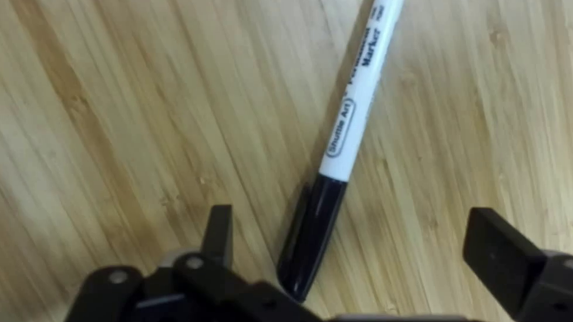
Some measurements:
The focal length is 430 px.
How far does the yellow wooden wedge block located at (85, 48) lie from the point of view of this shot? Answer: I don't see the yellow wooden wedge block anywhere in the frame.
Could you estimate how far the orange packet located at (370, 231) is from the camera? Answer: I don't see any orange packet in this image.
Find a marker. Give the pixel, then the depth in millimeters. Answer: (348, 136), 168 mm
